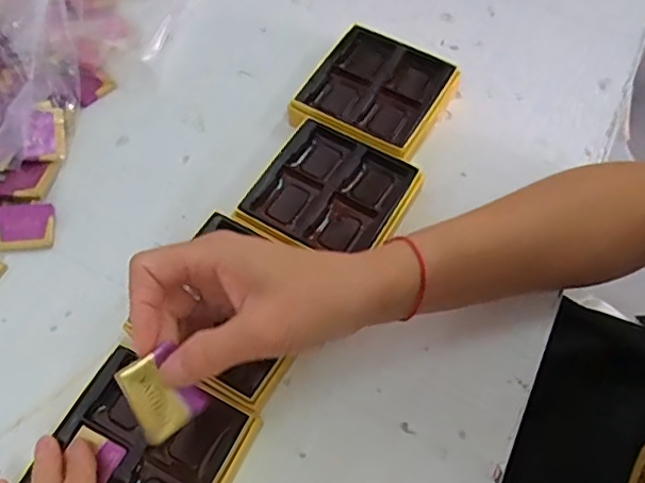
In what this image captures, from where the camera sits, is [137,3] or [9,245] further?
[137,3]

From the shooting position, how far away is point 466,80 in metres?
0.489

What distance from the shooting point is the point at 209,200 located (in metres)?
0.440

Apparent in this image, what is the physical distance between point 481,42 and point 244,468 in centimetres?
39.3

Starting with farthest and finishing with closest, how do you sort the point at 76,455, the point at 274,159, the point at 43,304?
the point at 274,159 → the point at 43,304 → the point at 76,455

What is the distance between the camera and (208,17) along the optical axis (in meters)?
0.526

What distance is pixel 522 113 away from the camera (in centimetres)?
47.8

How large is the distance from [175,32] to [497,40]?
0.910 ft

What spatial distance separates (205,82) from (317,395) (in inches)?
10.85

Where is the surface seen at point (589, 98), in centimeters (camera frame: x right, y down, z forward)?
(21.6, -11.6, 48.2)

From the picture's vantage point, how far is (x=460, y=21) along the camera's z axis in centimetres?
52.1

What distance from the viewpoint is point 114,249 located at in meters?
0.417

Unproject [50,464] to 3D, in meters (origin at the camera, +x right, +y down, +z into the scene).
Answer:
(-0.142, 0.116, 0.311)

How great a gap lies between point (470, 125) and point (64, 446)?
0.355m

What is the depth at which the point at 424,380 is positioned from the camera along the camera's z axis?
374mm

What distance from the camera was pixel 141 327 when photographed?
28.7 cm

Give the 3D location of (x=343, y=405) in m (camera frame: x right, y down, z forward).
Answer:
(0.013, 0.100, 0.364)

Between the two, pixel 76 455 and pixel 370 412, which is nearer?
pixel 76 455

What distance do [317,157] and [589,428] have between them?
30.1 cm

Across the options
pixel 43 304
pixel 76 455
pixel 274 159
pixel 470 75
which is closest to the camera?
pixel 76 455

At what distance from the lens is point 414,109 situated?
44.5 centimetres

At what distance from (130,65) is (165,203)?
0.131 metres
